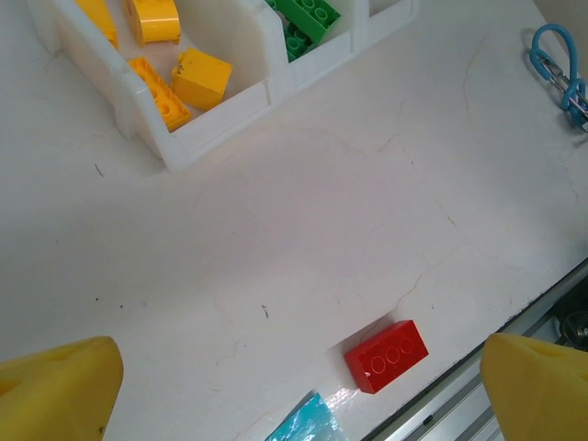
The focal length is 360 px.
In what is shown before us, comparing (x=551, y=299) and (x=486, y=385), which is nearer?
(x=486, y=385)

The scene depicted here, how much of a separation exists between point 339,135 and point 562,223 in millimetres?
324

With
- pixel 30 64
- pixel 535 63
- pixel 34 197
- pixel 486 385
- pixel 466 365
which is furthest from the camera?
pixel 535 63

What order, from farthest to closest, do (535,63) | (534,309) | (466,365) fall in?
(535,63), (534,309), (466,365)

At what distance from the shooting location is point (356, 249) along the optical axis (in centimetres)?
33.0

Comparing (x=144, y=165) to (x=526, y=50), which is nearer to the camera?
(x=144, y=165)

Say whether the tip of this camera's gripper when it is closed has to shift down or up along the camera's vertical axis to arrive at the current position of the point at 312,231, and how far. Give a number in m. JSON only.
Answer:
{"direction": "up", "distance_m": 0.024}

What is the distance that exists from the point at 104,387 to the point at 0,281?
196mm

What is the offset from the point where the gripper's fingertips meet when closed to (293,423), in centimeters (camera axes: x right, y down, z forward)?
(-0.2, 11.4, 17.0)

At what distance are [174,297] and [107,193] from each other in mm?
91

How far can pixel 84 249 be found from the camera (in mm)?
249

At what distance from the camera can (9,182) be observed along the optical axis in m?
0.24

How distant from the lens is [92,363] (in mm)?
82

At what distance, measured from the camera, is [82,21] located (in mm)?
216

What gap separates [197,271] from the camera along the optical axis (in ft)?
0.89

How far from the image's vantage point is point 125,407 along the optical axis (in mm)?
230

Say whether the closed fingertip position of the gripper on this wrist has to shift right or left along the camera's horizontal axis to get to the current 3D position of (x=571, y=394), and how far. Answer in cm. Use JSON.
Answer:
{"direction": "right", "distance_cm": 4.9}

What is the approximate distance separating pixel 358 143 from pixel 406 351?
202mm

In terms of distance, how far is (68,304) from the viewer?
0.23m

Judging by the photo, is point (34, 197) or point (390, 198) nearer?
point (34, 197)

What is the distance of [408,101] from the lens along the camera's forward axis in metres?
0.42

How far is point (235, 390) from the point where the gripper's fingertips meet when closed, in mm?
191

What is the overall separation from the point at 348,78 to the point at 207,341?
302 millimetres

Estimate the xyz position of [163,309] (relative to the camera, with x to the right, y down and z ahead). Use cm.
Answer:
(-9.3, 6.3, 25.5)

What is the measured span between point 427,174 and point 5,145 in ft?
1.23

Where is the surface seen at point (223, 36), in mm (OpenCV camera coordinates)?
(-57, -149, 291)

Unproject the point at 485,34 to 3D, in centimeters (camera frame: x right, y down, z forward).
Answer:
(28.0, -27.2, 52.4)
